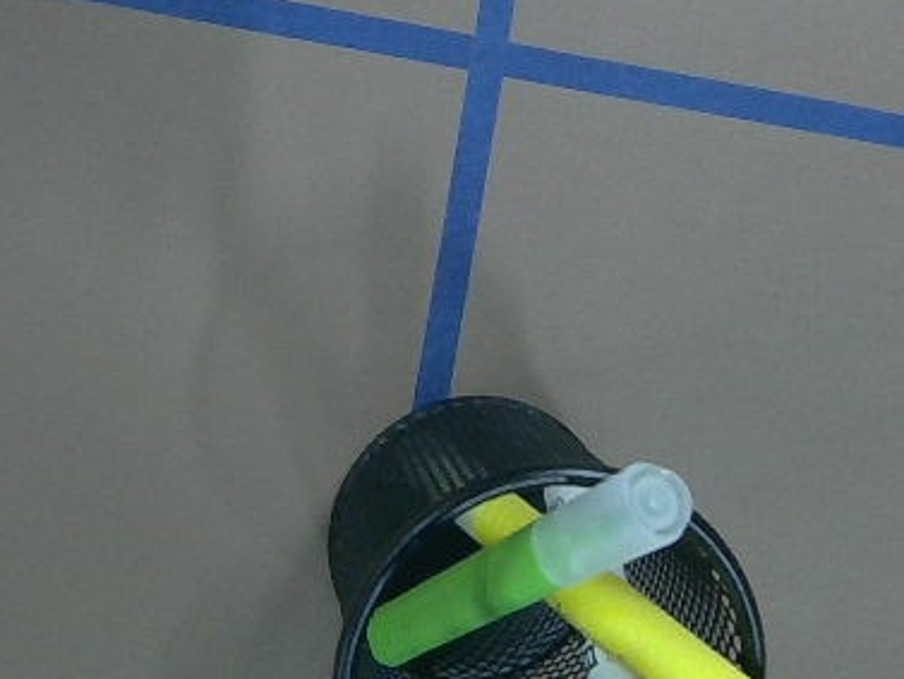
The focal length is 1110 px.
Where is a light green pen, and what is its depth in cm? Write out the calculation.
Location: (634, 512)
Edges: (512, 535), (543, 598)
Apparent size = √((543 − 512)² + (598 − 535)²) = 70 px
Actual size ≈ 1.4 cm
Distance from the camera = focal length × actual size / apparent size = 1110 × 1.4 / 70 = 22.2 cm
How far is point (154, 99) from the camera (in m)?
0.303
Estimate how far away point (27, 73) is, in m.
0.298
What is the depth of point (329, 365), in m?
0.312
